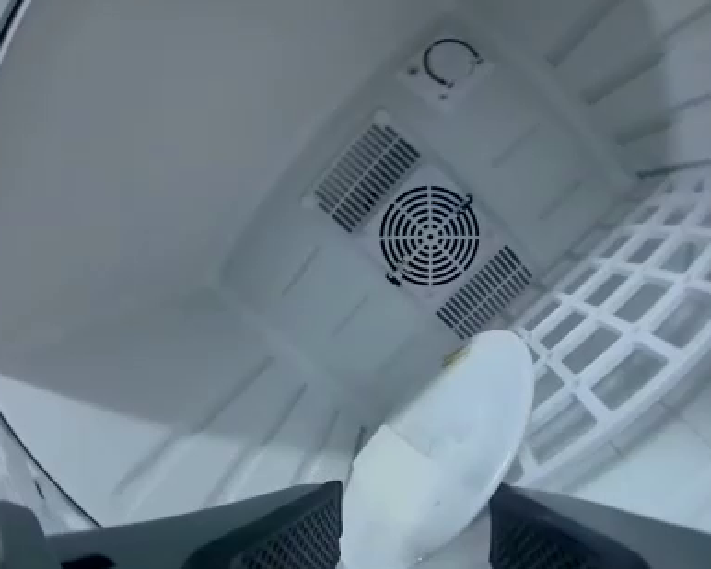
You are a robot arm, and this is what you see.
Of the spot at pixel (157, 277) and the spot at pixel (553, 398), which lies nearer to the camera? Reply in plain English.
Answer:
Between the spot at pixel (553, 398) and the spot at pixel (157, 277), the nearer to the camera turns out to be the spot at pixel (553, 398).
Quick one: depth of the spot at pixel (288, 321), in centimetres? Reply in plain English.
Answer:
The estimated depth of the spot at pixel (288, 321) from the camera is 27.0 centimetres.
Need depth of the spot at pixel (317, 472) from the camera. [centimetres] Reply in plain English.
Answer:
The depth at the spot at pixel (317, 472) is 18.1 centimetres.
the depth at the spot at pixel (249, 216), in centimetres? Reply in plain English.
Answer:
The camera sees the spot at pixel (249, 216) at a depth of 25.5 centimetres.
Find the distance between the spot at pixel (398, 372) and the camera. [centimetres] Reply in plain English.
Answer:
The spot at pixel (398, 372) lies at roughly 25.5 centimetres from the camera.
How far back from the lens is the spot at pixel (522, 220), in centimetres? Reply in plain English.
Answer:
The spot at pixel (522, 220) lies at roughly 20.9 centimetres from the camera.
